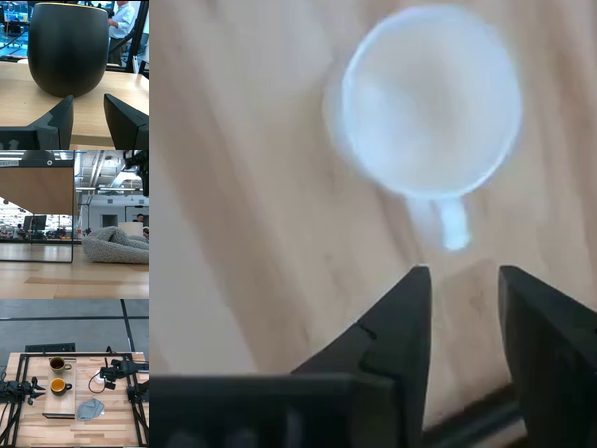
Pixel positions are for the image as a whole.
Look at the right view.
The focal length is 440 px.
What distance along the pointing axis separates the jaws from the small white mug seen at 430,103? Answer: roughly 0.198 meters
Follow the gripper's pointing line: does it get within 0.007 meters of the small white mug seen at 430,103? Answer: no
